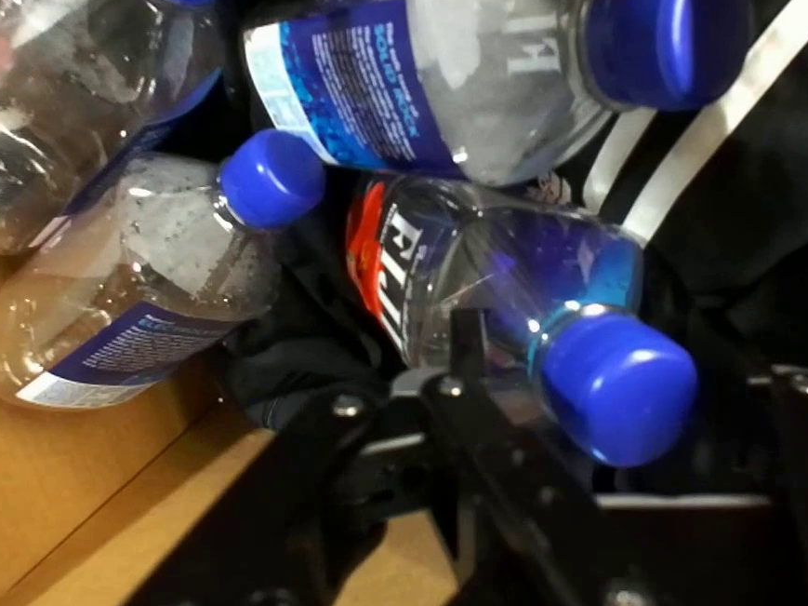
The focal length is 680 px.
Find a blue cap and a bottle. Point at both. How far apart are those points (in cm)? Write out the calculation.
Blue cap: at (668, 36), depth: about 13.5 cm
Bottle: at (151, 276), depth: about 23.8 cm
Difference in the image plane: about 15.7 cm
Depth difference = 23.8 - 13.5 = 10.3 cm
Total distance = sqrt(difference in the image plane^2 + depth difference^2) = sqrt(15.7^2 + 10.3^2) = 18.8 cm
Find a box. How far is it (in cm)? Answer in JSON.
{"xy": [35, 504], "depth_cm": 32.7}
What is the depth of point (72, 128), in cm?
23.6
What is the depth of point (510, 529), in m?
0.085
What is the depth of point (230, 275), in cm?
24.7
